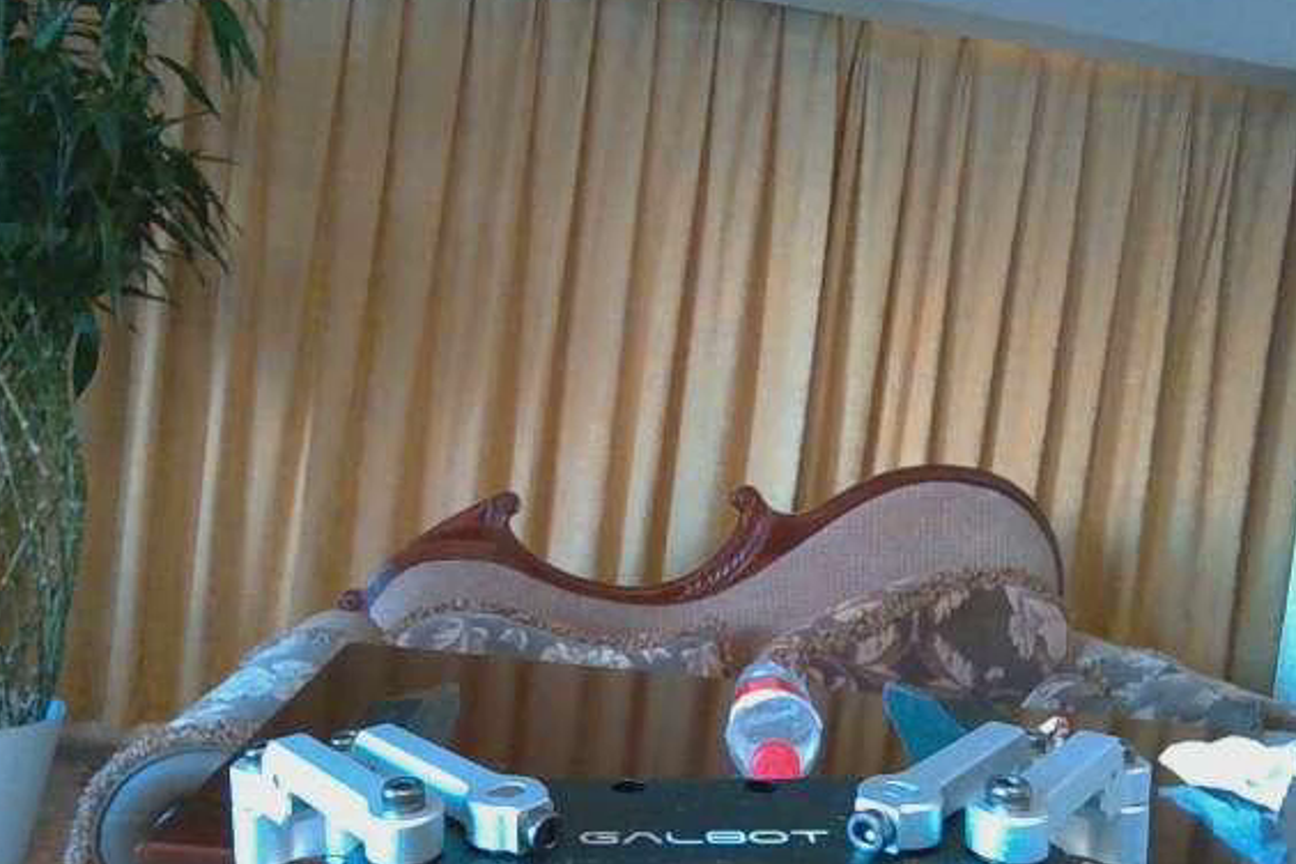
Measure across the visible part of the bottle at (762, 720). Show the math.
Real size ~ 7.2 cm
Edge pixels: (727, 714), (824, 731)
Size in the image = sqrt((824 - 727)**2 + (731 - 714)**2) = 98 px
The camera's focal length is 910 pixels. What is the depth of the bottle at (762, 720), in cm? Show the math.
Distance = focal length * real size / size in the image = 910 * 7.2 / 98 = 66.9 cm
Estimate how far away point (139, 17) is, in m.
1.918
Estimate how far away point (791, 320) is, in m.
2.636
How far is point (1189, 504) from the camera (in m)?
2.851
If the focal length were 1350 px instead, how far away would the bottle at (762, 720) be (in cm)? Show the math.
Distance = focal length * real size / size in the image = 1350 * 7.2 / 98 = 99.2 cm
